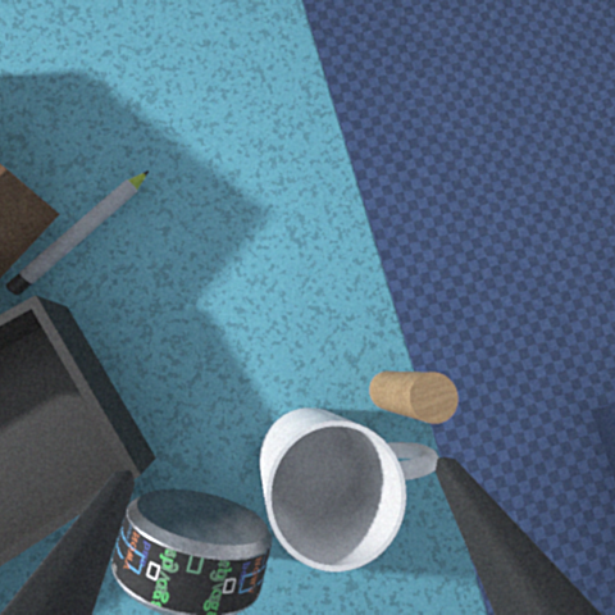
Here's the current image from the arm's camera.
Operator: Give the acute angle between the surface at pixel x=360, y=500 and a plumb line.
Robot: 1°
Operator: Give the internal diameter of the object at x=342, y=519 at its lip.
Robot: 2.7 in
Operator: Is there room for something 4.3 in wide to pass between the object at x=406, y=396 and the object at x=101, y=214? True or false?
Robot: true
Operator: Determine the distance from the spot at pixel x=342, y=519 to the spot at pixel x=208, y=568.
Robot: 3.7 in
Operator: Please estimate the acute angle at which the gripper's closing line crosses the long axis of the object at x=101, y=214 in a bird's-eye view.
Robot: 44°
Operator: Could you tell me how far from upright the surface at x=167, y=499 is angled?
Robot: 0°
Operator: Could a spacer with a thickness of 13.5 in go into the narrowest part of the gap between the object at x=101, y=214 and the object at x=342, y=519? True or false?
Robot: false
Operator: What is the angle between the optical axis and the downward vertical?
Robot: 13°
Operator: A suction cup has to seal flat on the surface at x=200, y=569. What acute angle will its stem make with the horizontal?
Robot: 84°
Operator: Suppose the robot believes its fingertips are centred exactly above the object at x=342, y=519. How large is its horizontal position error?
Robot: 2.0 in
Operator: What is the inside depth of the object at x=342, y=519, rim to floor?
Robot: 3.1 in
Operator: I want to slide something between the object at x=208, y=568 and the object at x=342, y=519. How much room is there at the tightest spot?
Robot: 0.3 in
